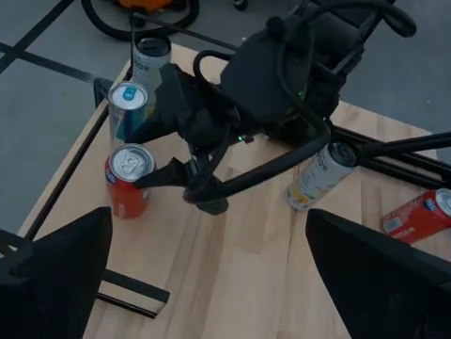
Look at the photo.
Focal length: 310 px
Query: hey, is the pale can seen at column 334, row 161 to the right of the gripper right now? Format: JSON
Result: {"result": true}
Query: is the blue-topped can seen at column 128, row 97 down or up from the pale can seen at column 334, row 161 in the frame
Format: JSON
Result: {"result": "up"}
Query: Given that the pale can seen at column 334, row 161 won't move, must the blue-topped can seen at column 128, row 97 go left or right to reach it? Format: JSON
Result: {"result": "right"}
